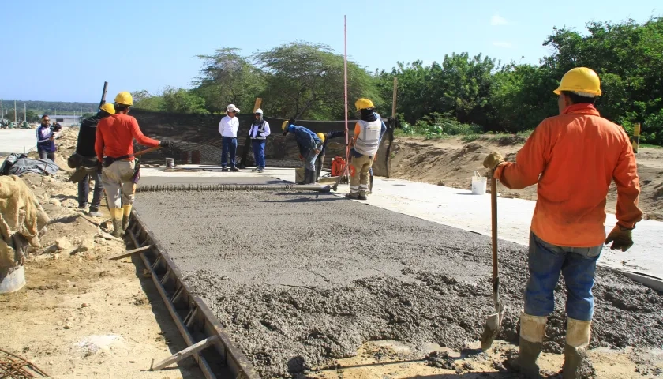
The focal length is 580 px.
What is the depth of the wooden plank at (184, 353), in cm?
322.9
